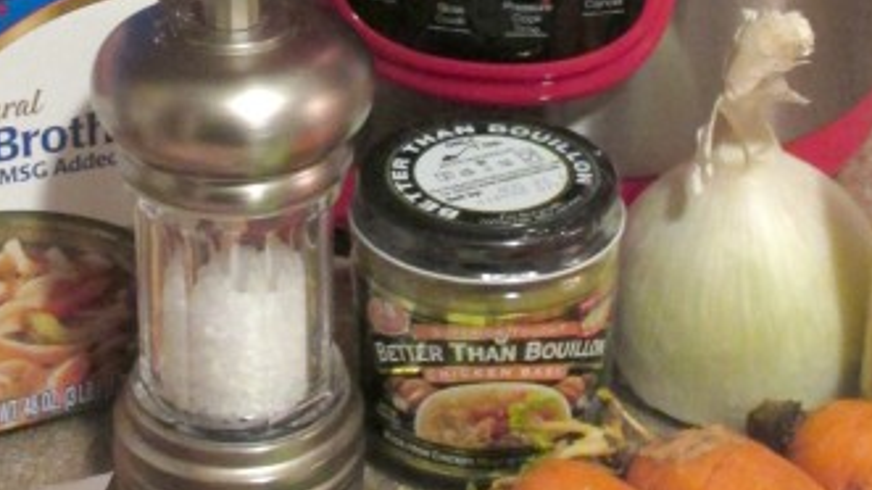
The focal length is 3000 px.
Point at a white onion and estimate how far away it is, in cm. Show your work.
Position in the image: (746, 259)
Endpoints: (725, 422), (778, 11)
Size in the image = √((778 - 725)² + (422 - 11)²) = 414 px
Real size ≈ 12.0 cm
Distance = focal length × real size / size in the image = 3000 × 12.0 / 414 = 87.0 cm
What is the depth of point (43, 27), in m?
0.84
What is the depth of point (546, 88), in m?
0.90
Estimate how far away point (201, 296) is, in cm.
81.6
